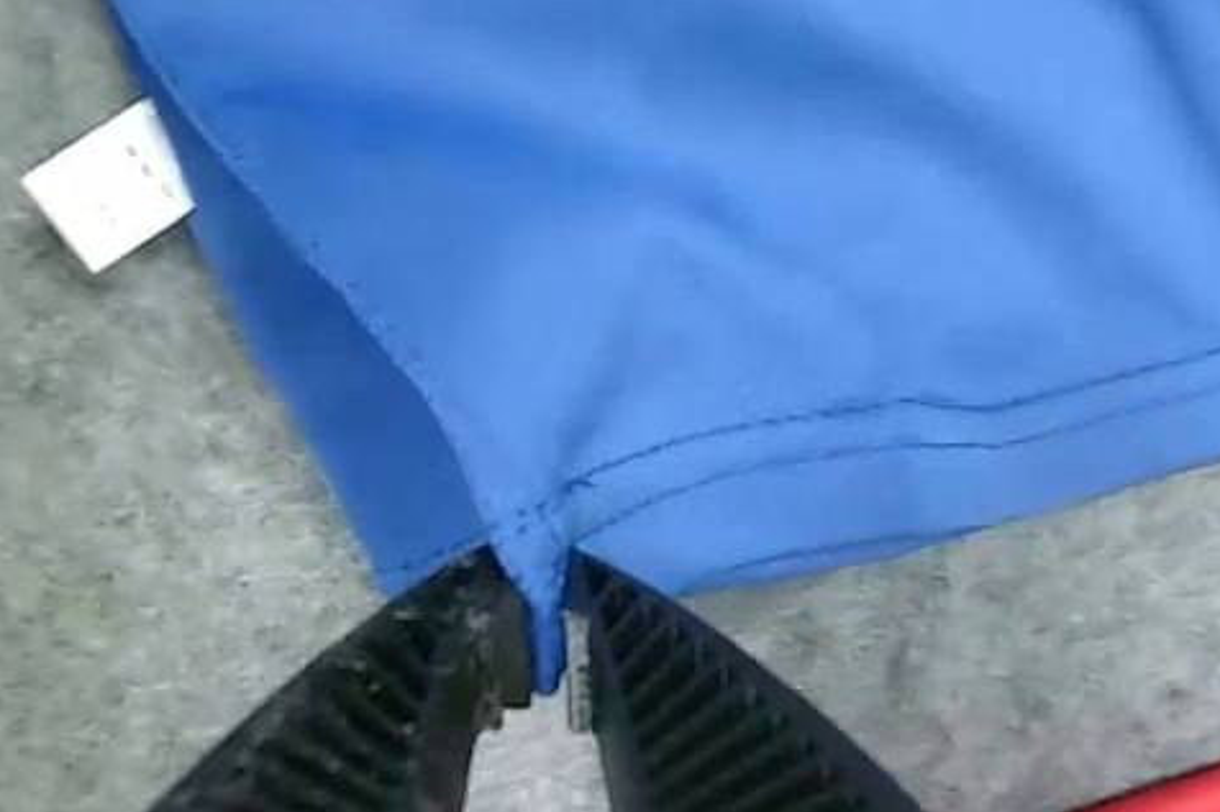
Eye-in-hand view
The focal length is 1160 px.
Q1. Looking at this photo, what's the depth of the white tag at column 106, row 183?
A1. ~142 mm

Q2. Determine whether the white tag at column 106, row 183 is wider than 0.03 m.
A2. no

